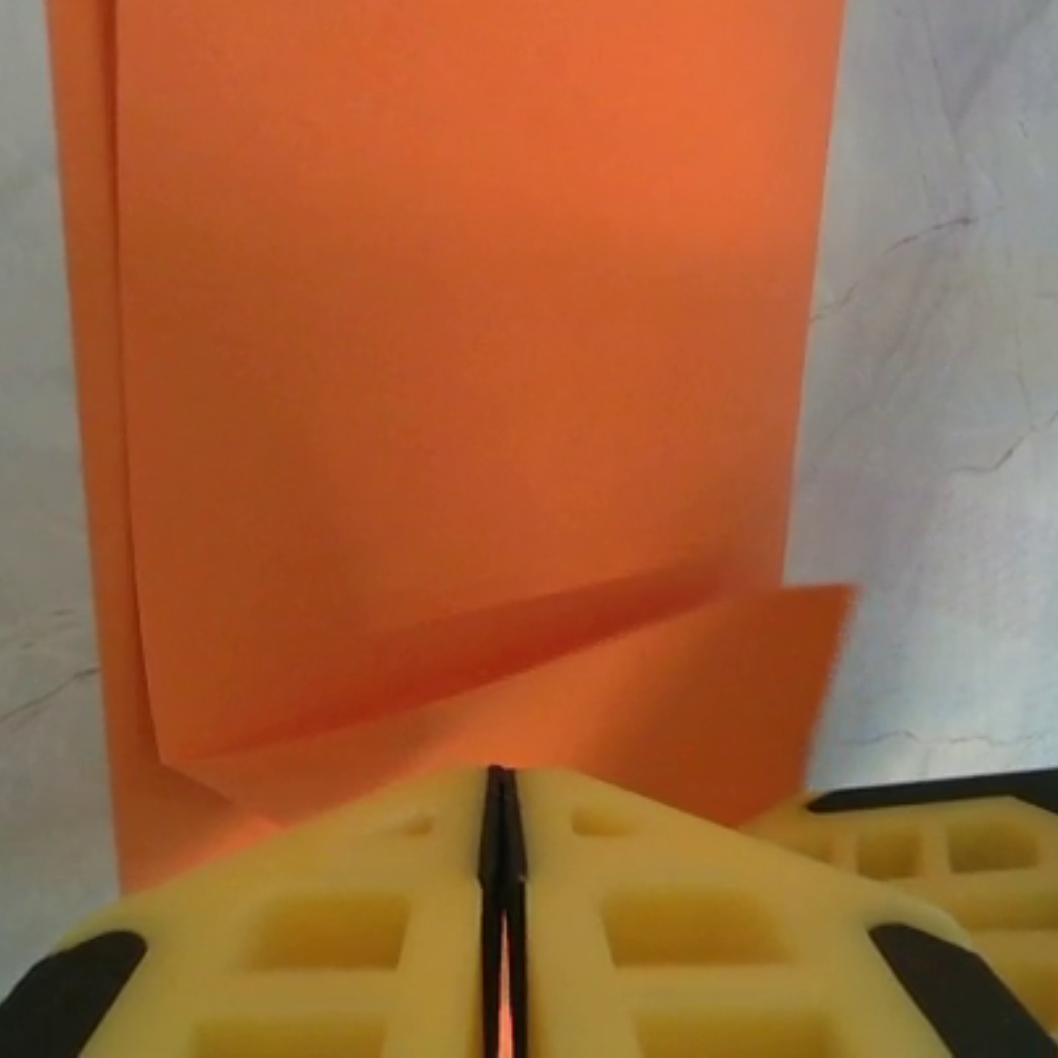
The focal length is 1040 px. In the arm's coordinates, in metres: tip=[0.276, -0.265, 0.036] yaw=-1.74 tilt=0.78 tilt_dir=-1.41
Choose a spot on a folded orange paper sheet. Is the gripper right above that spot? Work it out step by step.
Folded orange paper sheet: at (460, 267)
Going straight down, the gripper lands at: (378, 744)
Offset right in the picture: about 0.010 m
Offset up in the picture: about 0.047 m
Picture right, in the arm's axes = (cos(yaw), sin(yaw)) = (cos(-1.74), sin(-1.74)) = (-0.168, -0.986)
Picture up, in the arm's axes = (-sin(yaw), cos(yaw)) = (0.986, -0.168)
Move = offset right * picture right + offset up * picture up = 0.010 * (-0.168, -0.986) + 0.047 * (0.986, -0.168) = (0.045, -0.018) m
Goal = tip + move = (0.276, -0.265) + (0.045, -0.018) = (0.321, -0.283) m
Length of the move = sqrt(0.045^2 + (-0.018)^2) = 0.048 m
Lined up (within 0.02 m)? 0.048 >= 0.02, so no
